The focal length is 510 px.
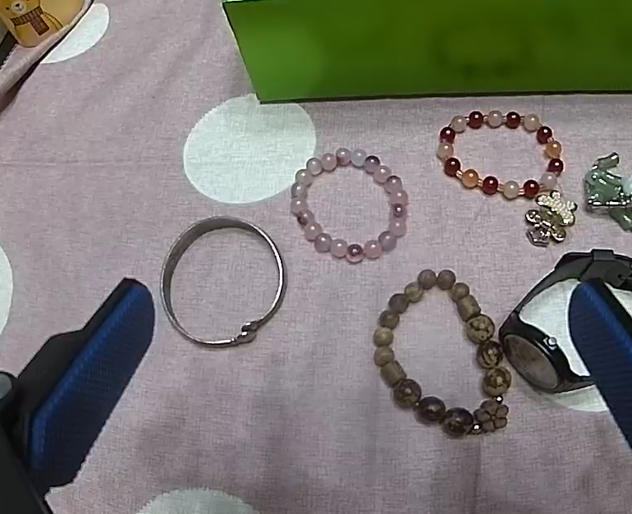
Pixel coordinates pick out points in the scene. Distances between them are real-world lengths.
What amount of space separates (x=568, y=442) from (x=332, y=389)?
0.10m

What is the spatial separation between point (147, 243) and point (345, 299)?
0.339ft

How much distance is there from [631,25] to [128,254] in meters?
0.27

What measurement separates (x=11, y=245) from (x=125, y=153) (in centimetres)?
9.0

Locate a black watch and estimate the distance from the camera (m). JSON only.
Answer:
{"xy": [532, 352], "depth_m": 0.176}

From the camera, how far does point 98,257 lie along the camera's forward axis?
0.809 feet

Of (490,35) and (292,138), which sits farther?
(292,138)

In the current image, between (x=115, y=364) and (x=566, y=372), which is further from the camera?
(x=566, y=372)

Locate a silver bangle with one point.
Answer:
(222, 225)

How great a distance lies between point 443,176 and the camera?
235mm

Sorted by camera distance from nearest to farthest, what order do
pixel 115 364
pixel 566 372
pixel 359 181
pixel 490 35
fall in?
pixel 115 364, pixel 566 372, pixel 490 35, pixel 359 181

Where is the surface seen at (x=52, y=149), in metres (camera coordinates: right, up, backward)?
(-0.165, 0.058, -0.280)

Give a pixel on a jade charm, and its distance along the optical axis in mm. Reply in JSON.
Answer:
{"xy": [615, 188], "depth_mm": 205}

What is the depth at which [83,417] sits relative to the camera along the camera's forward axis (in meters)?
0.08

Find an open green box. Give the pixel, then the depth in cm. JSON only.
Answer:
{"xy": [491, 44], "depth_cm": 21.2}

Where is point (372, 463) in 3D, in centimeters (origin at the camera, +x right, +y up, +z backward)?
(2.1, -8.5, -19.3)

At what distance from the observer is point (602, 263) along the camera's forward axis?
189 mm

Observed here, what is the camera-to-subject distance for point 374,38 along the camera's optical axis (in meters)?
0.21

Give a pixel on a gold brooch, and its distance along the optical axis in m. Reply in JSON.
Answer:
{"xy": [552, 215], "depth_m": 0.210}

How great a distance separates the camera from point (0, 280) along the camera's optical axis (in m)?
0.25

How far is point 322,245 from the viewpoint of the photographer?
0.23 meters

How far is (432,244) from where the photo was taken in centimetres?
22.4
